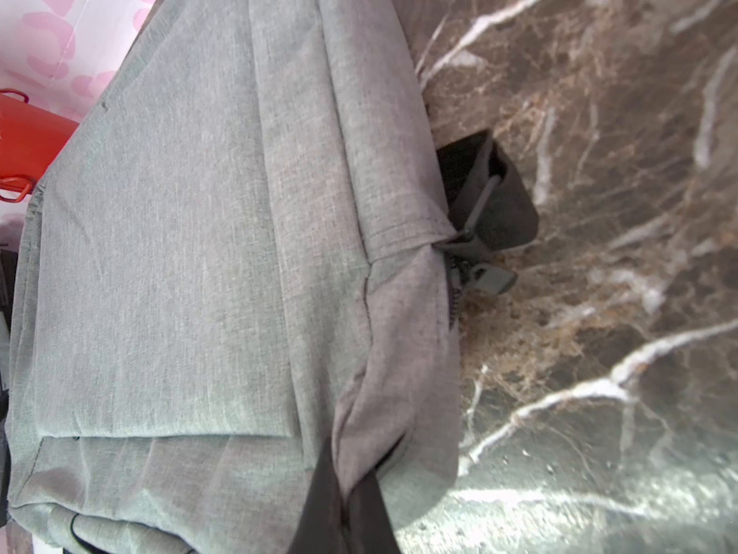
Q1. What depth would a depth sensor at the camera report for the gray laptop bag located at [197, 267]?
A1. about 14.1 cm

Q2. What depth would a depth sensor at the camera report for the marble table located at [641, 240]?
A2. about 14.1 cm

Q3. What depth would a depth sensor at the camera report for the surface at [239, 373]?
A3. about 11.8 cm

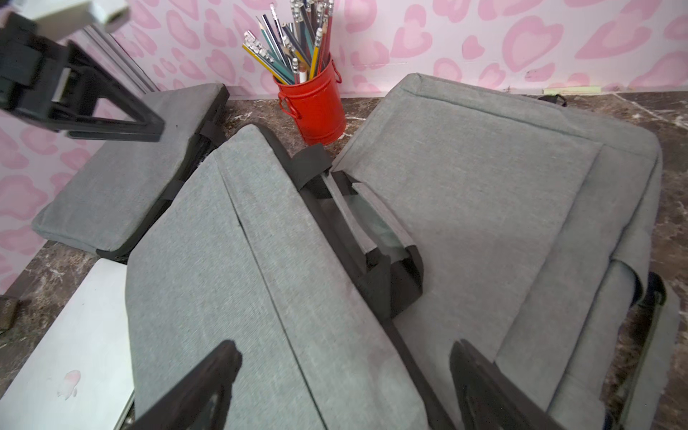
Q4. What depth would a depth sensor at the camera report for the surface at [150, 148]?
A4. about 51.2 cm

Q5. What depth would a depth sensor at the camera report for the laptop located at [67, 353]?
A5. about 35.0 cm

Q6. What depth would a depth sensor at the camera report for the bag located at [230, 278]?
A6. about 23.6 cm

